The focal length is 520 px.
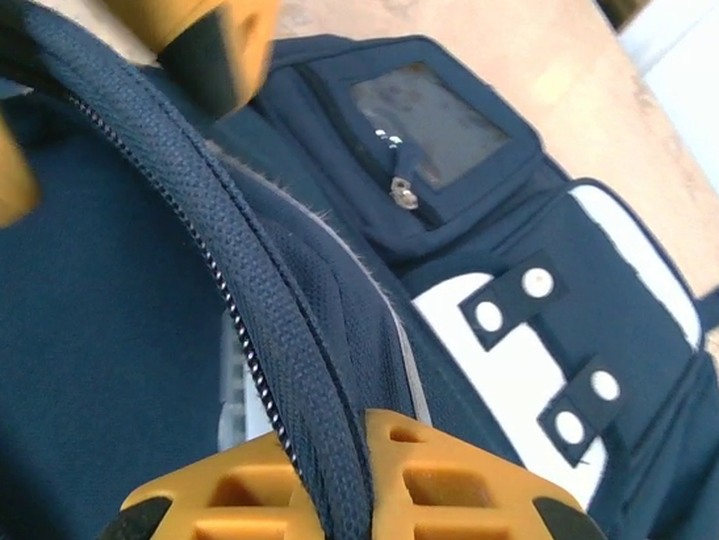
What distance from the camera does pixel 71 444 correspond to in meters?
0.14

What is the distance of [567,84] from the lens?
19.16 inches

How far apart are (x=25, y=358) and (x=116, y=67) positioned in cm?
11.0

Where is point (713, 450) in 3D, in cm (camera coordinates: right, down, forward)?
(18.2, 9.3, 27.2)

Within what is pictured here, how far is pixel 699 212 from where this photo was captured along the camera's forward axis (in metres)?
0.47

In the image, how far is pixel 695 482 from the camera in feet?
0.86

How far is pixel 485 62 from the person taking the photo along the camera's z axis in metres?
0.46

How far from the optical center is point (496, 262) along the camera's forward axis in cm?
26.3

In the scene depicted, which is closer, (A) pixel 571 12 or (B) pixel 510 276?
(B) pixel 510 276

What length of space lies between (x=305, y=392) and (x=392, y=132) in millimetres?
245

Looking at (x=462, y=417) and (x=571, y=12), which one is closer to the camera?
(x=462, y=417)

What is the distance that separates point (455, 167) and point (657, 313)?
0.444ft

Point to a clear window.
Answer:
(431, 122)

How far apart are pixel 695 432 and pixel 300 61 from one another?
28.9 cm

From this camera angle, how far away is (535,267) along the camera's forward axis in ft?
0.87

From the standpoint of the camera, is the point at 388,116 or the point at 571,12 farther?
the point at 571,12

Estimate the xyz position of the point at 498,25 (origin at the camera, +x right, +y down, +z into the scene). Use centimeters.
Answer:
(13.5, -23.7, 49.4)

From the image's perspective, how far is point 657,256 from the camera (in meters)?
0.30
